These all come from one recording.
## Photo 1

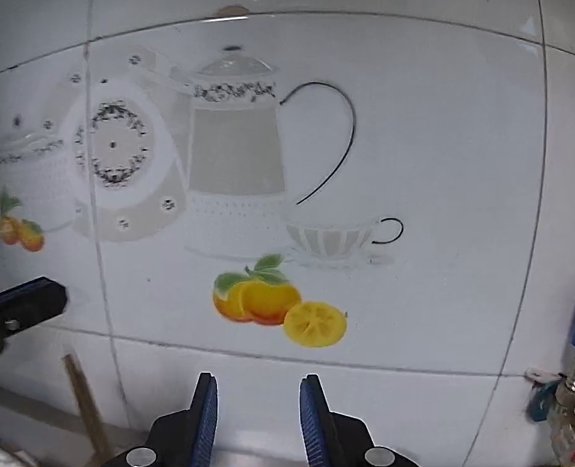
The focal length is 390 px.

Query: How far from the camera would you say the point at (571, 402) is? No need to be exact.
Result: 214 mm or so.
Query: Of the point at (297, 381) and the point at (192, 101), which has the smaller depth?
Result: The point at (192, 101) is in front.
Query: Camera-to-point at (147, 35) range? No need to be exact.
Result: Approximately 239 mm.
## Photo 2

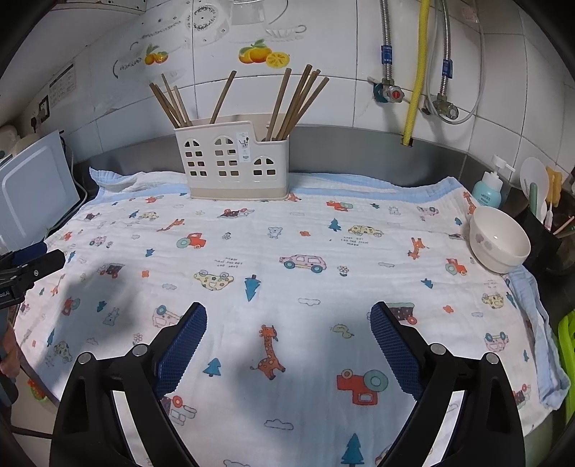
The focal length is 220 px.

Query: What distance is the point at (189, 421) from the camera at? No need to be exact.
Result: 124 mm.
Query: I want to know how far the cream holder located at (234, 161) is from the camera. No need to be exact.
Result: Depth: 334 mm.
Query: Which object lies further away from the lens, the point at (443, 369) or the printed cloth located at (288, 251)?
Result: I'd go with the printed cloth located at (288, 251).
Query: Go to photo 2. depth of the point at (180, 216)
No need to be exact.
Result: Approximately 348 mm.
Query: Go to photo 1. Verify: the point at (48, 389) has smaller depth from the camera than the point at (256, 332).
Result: Nope.
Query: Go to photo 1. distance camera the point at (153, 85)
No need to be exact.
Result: Around 248 mm.
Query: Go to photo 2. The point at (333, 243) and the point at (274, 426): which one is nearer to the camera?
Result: The nearer one is the point at (274, 426).
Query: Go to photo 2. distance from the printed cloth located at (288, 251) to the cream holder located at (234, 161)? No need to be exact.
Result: roughly 176 mm
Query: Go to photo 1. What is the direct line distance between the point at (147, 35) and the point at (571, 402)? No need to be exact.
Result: About 409 mm, straight-line.
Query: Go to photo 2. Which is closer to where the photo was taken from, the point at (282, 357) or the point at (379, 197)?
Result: The point at (282, 357) is in front.
